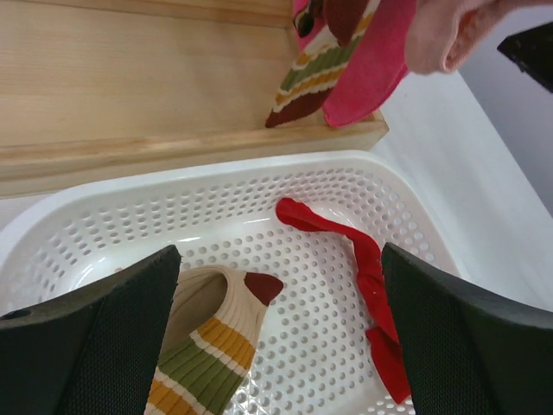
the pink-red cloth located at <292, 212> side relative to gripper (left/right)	right
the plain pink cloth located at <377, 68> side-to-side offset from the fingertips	3.7 inches to the right
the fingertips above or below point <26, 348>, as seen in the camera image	above
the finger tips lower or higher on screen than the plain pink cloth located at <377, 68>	lower
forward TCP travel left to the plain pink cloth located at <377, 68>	8.9 inches
